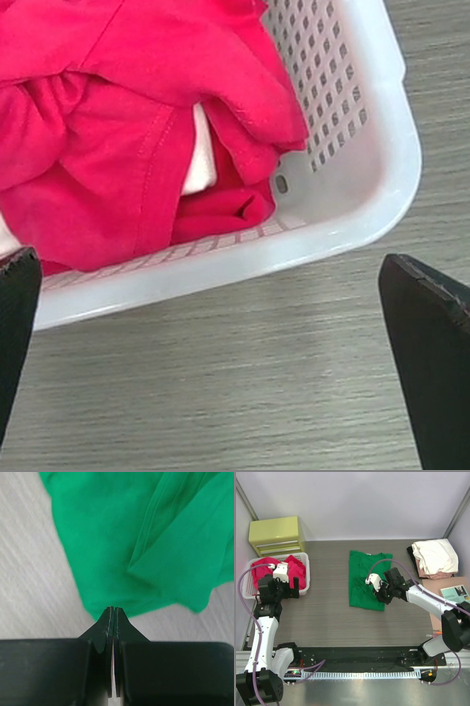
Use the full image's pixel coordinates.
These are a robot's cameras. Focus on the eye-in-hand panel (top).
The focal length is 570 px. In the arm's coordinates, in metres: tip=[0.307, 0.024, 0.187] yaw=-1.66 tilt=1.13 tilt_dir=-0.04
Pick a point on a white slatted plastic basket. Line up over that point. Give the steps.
White slatted plastic basket: pixel (372, 176)
Where the gripper would land: (236, 286)
Offset right in the image ≈ 0.054 m
Offset up in the image ≈ 0.044 m
Image right, in the arm's axes = (cos(yaw), sin(yaw)) = (cos(-1.66), sin(-1.66)) = (-0.089, -0.996)
Image up, in the arm's axes = (-sin(yaw), cos(yaw)) = (0.996, -0.089)
Move = offset right × image right + offset up × image up = 0.054 × (-0.089, -0.996) + 0.044 × (0.996, -0.089) = (0.039, -0.058) m
Target = tip + move = (0.307, 0.024) + (0.039, -0.058) = (0.346, -0.034) m
Distance to move = √(0.039² + (-0.058)²) = 0.070 m
Lined up before the move (within 0.02 m)? 0.070 ≥ 0.02, so no
